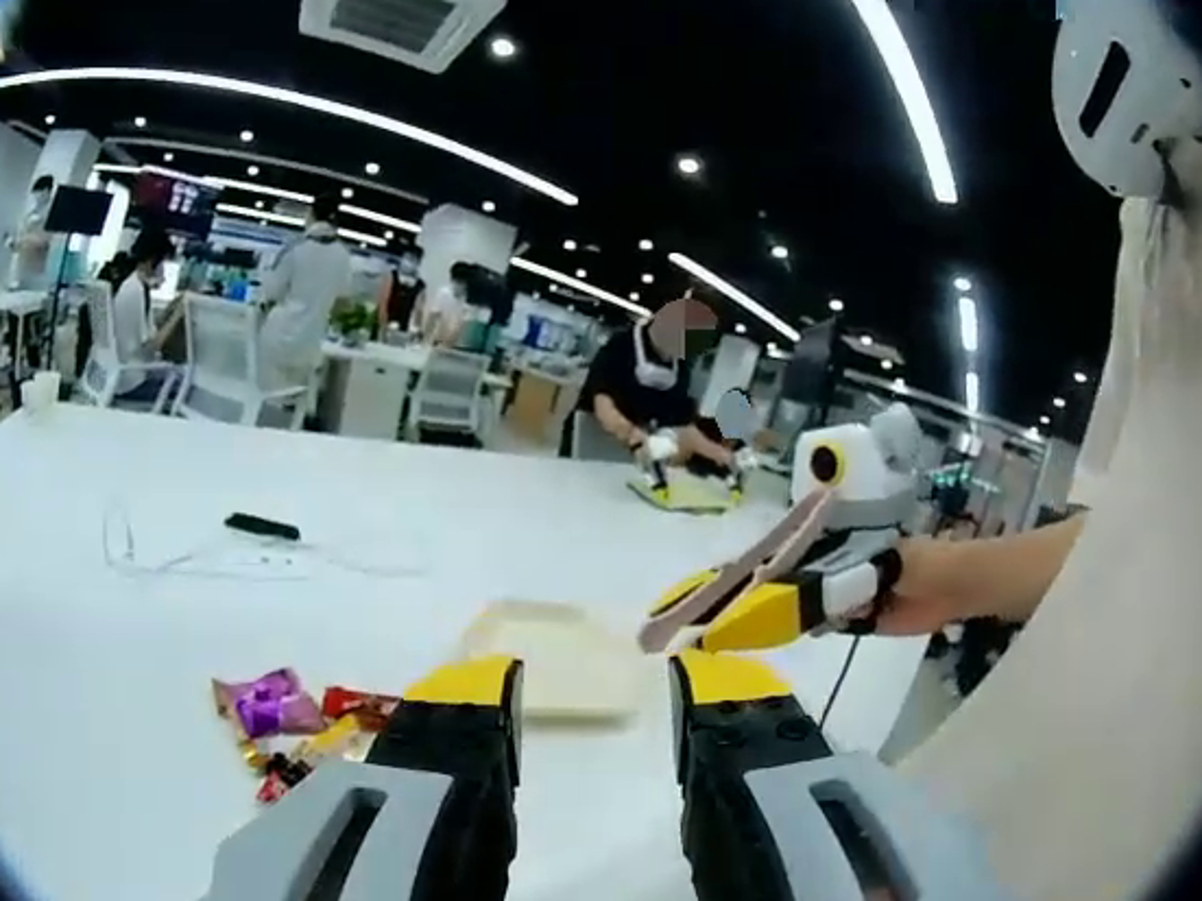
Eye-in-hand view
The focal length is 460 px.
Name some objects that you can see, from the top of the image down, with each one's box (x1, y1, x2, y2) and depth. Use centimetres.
1. black monitor: [183, 240, 257, 271]; 447.9 cm
2. white office chair: [172, 295, 314, 430]; 140.6 cm
3. green potted plant: [329, 299, 375, 345]; 287.1 cm
4. black monitor: [781, 321, 836, 406]; 183.8 cm
5. white office chair: [408, 347, 489, 443]; 305.9 cm
6. beige square tray: [462, 600, 644, 722]; 48.6 cm
7. purple candy packet: [212, 668, 325, 740]; 26.8 cm
8. red candy packet: [323, 685, 399, 731]; 30.9 cm

